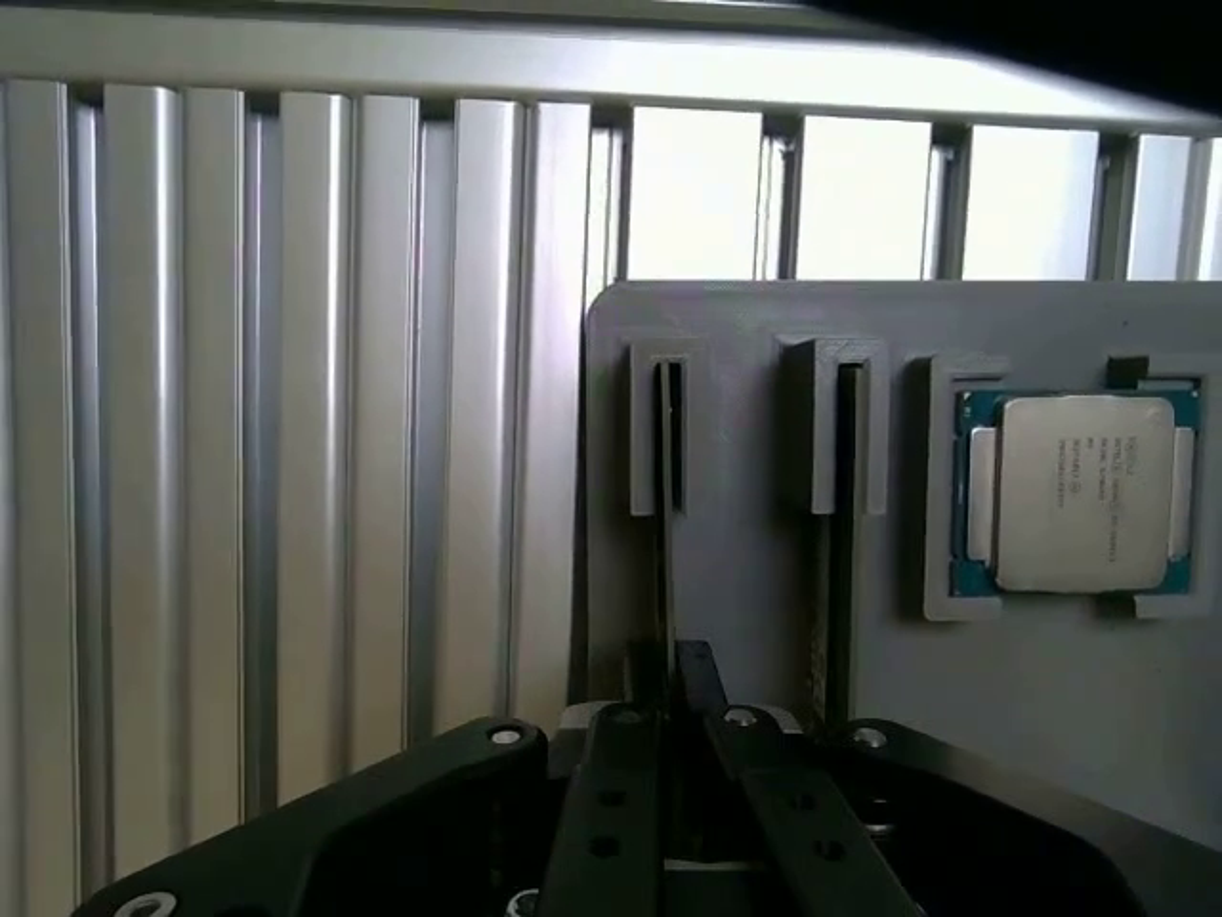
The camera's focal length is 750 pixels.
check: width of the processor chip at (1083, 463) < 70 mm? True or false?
true

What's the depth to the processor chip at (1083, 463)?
approximately 160 mm

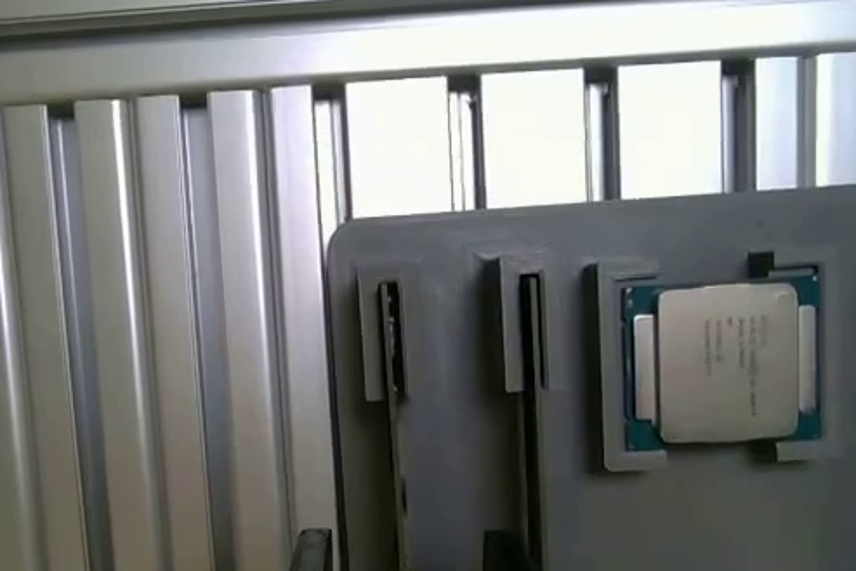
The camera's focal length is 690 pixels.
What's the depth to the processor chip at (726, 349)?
approximately 182 mm

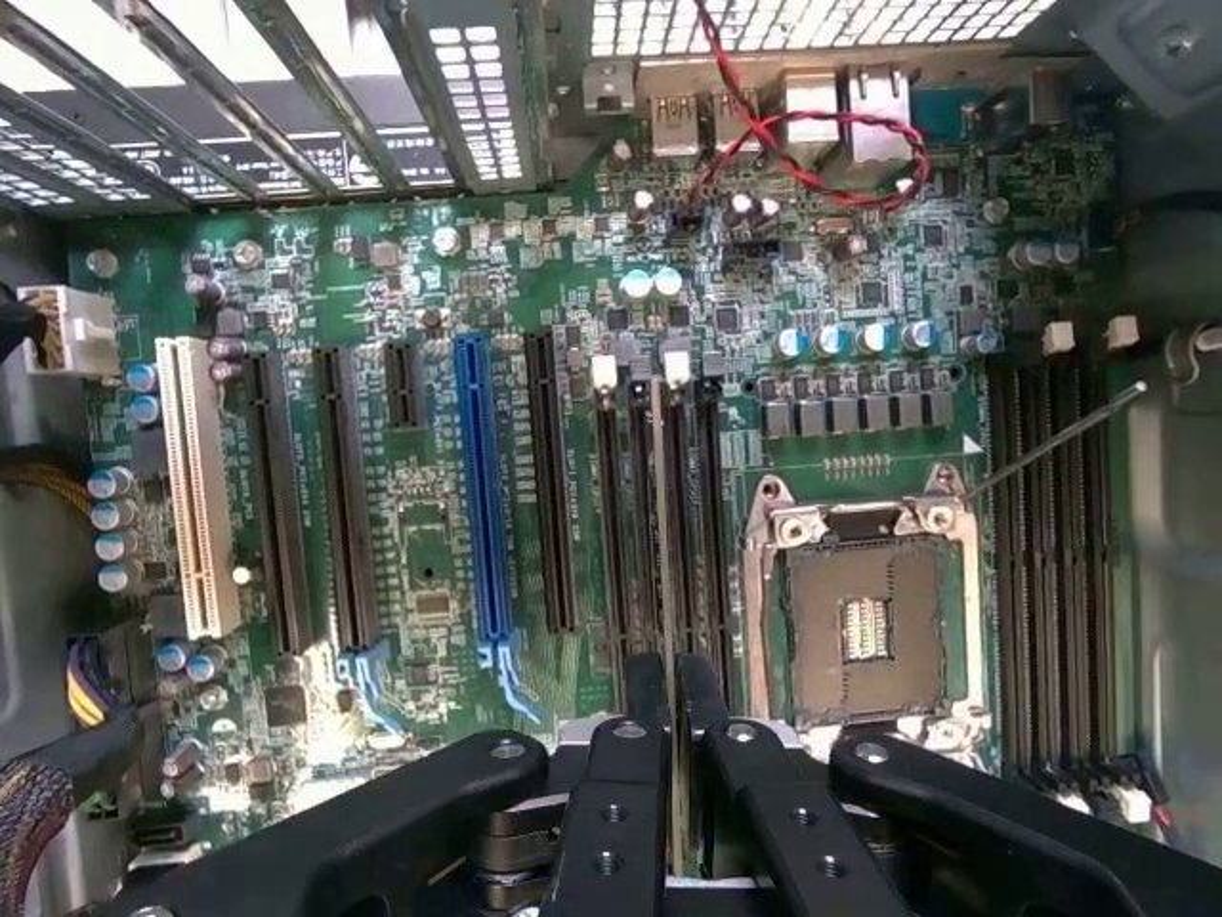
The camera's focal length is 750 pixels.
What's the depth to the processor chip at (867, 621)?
approximately 240 mm

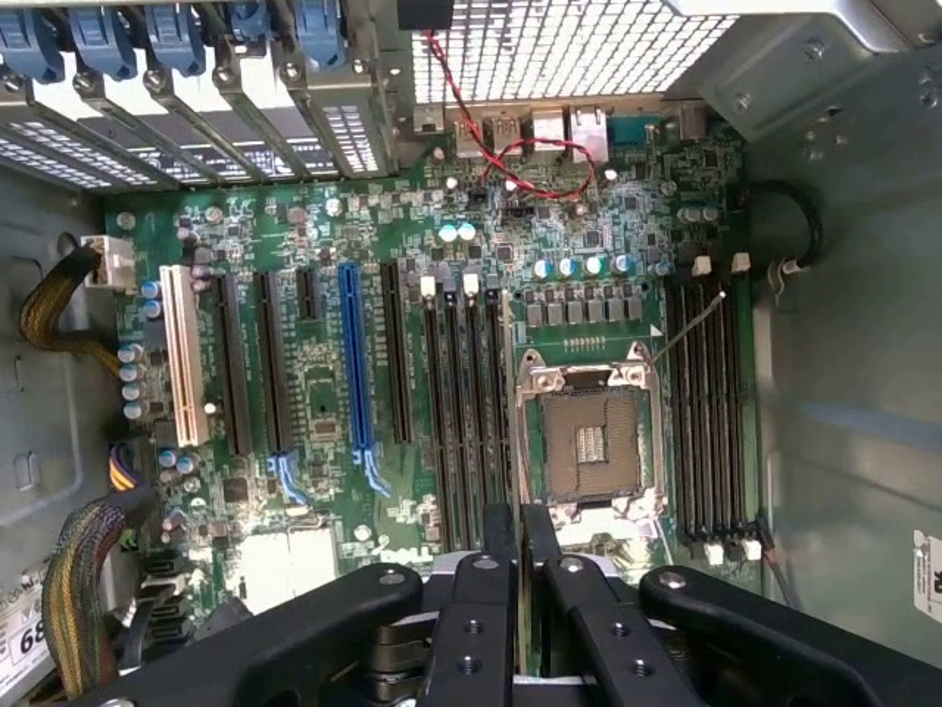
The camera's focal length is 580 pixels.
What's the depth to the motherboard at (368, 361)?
approximately 294 mm

